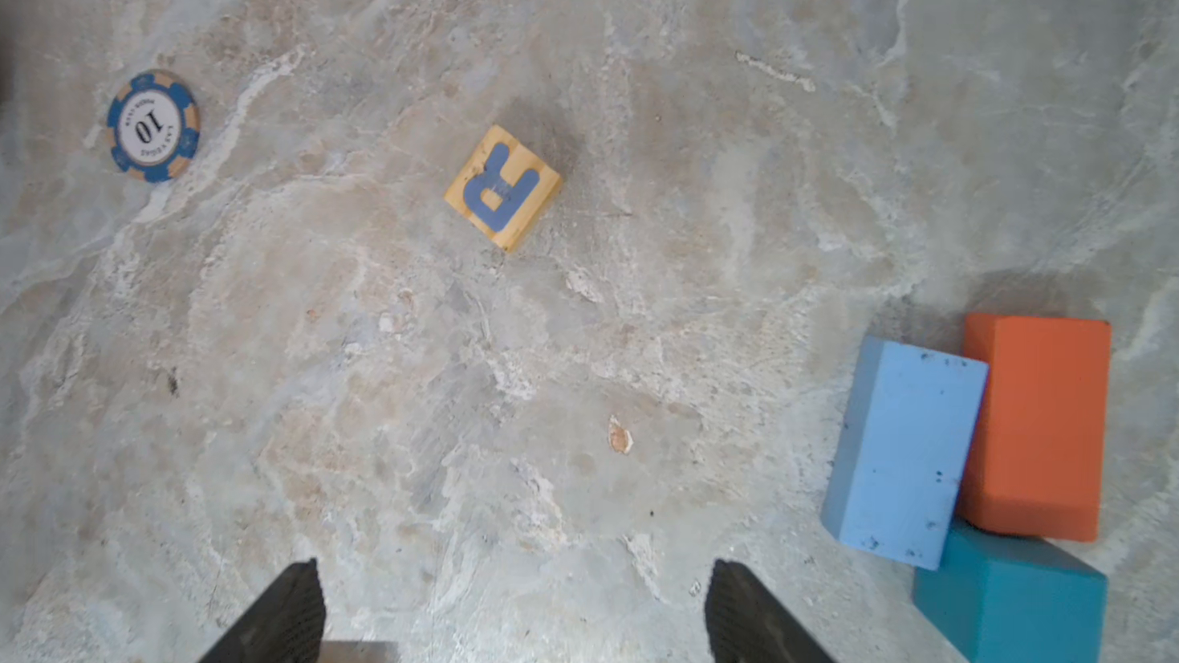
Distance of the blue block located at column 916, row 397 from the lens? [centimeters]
16.5
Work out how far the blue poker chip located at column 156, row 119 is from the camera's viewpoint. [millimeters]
215
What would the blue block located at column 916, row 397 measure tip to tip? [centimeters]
6.1
